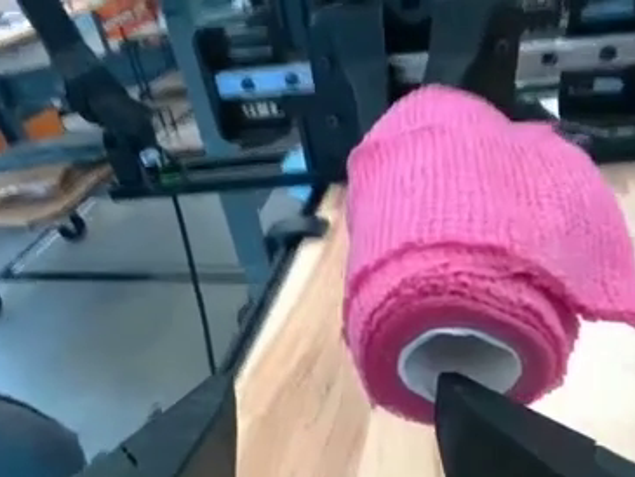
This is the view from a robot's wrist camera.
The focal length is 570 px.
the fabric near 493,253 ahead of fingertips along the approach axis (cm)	0.6
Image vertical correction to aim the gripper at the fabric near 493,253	up
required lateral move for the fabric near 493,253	right
